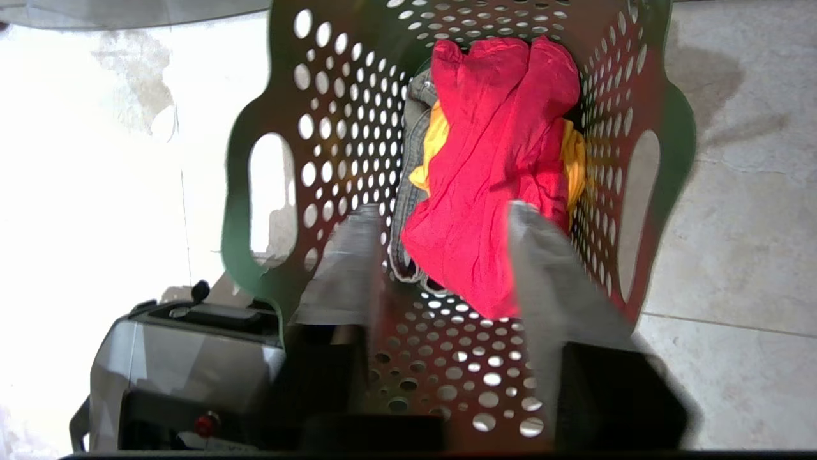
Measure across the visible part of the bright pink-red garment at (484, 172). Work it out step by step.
Physical size ≈ 14.5 cm
Opposite edges: (430, 163), (566, 186)
Apparent size = √((566 − 430)² + (186 − 163)²) = 138 px
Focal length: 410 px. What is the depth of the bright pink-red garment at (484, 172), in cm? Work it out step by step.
Depth = focal length × physical size / apparent size = 410 × 14.5 / 138 = 43.1 cm
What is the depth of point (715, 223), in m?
0.525
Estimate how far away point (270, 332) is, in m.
0.467
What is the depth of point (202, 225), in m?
0.742
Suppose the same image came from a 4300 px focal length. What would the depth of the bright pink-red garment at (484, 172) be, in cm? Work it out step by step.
Depth = focal length × physical size / apparent size = 4300 × 14.5 / 138 = 451.8 cm
